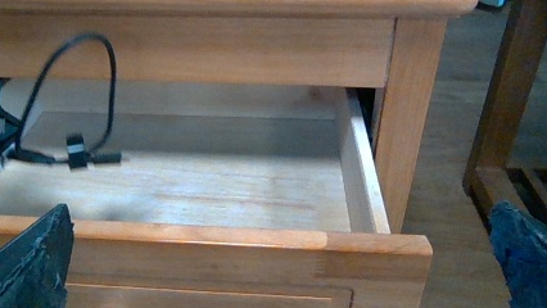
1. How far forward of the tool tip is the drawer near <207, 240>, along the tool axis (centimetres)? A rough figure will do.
12 cm
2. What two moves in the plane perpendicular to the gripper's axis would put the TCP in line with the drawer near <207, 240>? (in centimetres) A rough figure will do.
2 cm left, 13 cm down
